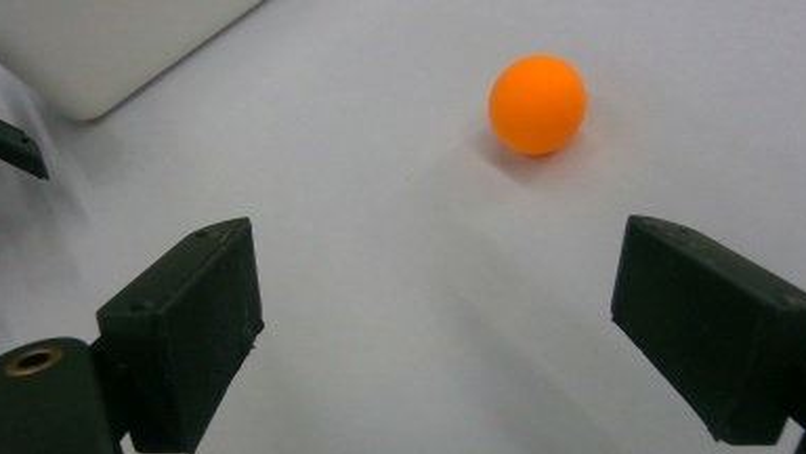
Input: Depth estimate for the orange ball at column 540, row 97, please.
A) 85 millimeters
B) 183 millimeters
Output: B
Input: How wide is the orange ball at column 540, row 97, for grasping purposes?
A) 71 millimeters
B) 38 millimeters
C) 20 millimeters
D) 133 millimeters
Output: B
